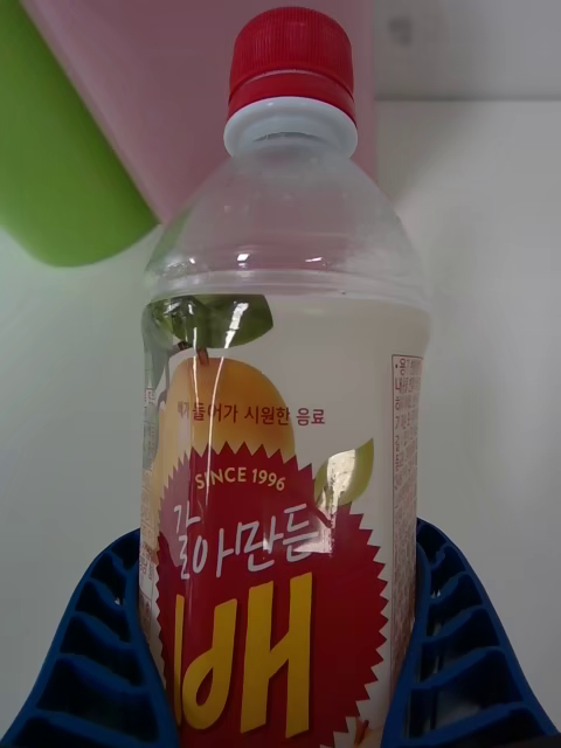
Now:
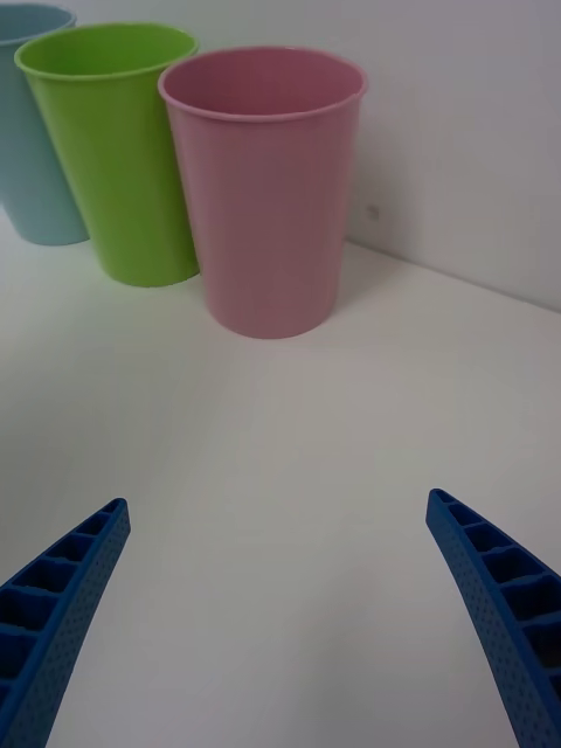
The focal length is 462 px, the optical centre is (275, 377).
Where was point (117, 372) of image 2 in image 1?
[77, 416]
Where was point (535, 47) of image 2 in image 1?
out of view
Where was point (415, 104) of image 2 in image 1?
out of view
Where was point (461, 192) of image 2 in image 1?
out of view
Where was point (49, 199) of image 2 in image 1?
out of view
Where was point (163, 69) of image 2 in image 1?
out of view
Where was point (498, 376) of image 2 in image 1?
out of view
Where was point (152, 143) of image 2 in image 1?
out of view
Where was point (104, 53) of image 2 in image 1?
out of view
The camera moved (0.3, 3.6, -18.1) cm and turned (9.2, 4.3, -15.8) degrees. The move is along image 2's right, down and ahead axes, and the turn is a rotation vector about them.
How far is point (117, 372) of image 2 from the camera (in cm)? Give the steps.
Same point in image 1: (77, 416)
Lens distortion: small
Corrected for the turn = (77, 416) rotated by (-9.2, -4.3, 15.8) degrees = (17, 430)
Shift in x = 17 - 117 = -100 px
Pixels from centre = 17 - 275 = -258 px
Depth = (focal length * move right - pixels from centre * move ahead) / shift = (462 * 0.3 - (-258) * (-18.1)) / (-100) = (138.6 - 4669.8) / (-100) = -4531.2 / (-100) = 45.3 cm
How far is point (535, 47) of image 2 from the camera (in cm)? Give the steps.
Same point in image 1: out of view, so can't triangulate
Depth ~ 36.8 cm
